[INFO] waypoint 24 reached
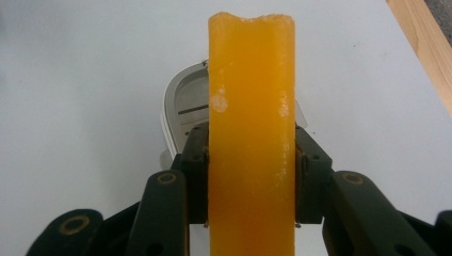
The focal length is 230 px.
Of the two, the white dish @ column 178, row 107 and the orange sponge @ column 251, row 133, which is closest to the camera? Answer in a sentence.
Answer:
Of the white dish @ column 178, row 107 and the orange sponge @ column 251, row 133, the camera is closer to the orange sponge.
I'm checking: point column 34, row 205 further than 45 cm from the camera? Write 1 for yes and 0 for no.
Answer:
0
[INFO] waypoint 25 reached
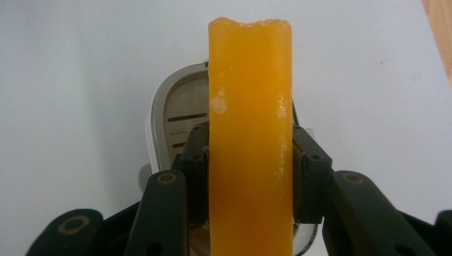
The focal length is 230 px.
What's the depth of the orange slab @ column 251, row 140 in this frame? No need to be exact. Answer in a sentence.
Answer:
The range from the camera to the orange slab @ column 251, row 140 is 8 cm.
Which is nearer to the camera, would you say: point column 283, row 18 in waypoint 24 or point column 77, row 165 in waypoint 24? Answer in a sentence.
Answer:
In the comparison between point column 283, row 18 in waypoint 24 and point column 77, row 165 in waypoint 24, the closer to the camera is point column 283, row 18 in waypoint 24.
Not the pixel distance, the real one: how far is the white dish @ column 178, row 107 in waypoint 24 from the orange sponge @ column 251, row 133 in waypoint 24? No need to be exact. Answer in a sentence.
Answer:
The distance from the white dish @ column 178, row 107 in waypoint 24 to the orange sponge @ column 251, row 133 in waypoint 24 is 10 cm.
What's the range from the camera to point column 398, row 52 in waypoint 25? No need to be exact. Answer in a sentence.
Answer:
The camera is separated from point column 398, row 52 in waypoint 25 by 20 cm.
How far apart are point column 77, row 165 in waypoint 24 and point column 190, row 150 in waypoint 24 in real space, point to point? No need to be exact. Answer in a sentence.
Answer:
Point column 77, row 165 in waypoint 24 and point column 190, row 150 in waypoint 24 sit about 17 cm from each other.
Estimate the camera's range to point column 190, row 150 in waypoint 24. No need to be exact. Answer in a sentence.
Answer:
From the lens, point column 190, row 150 in waypoint 24 is about 8 cm away.
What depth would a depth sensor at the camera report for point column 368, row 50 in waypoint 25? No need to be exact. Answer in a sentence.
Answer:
Measured from the camera, point column 368, row 50 in waypoint 25 is 20 cm away.
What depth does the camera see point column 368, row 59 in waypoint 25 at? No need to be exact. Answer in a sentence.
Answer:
The camera is separated from point column 368, row 59 in waypoint 25 by 20 cm.
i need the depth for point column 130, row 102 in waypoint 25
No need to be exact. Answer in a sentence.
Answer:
Measured from the camera, point column 130, row 102 in waypoint 25 is 18 cm away.
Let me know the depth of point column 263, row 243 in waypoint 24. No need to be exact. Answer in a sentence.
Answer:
From the lens, point column 263, row 243 in waypoint 24 is about 8 cm away.
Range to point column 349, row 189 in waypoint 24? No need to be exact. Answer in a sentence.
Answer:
The scene depth at point column 349, row 189 in waypoint 24 is 7 cm.
